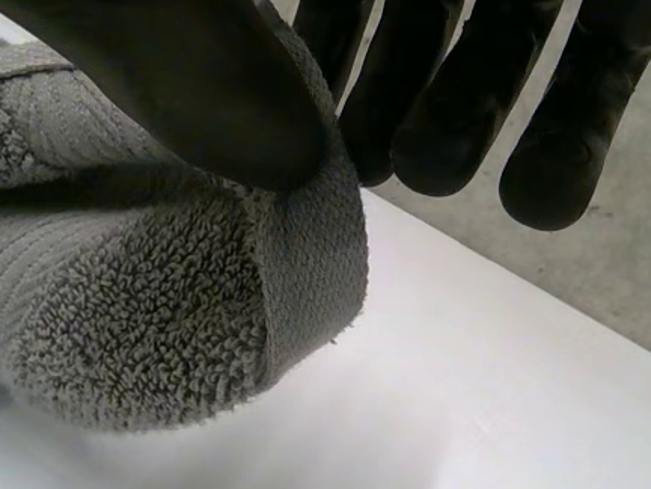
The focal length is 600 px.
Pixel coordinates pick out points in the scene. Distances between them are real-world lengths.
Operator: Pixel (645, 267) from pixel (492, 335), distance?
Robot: 26.4cm
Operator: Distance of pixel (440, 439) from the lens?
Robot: 31.1cm
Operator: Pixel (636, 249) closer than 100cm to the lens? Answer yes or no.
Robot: Yes
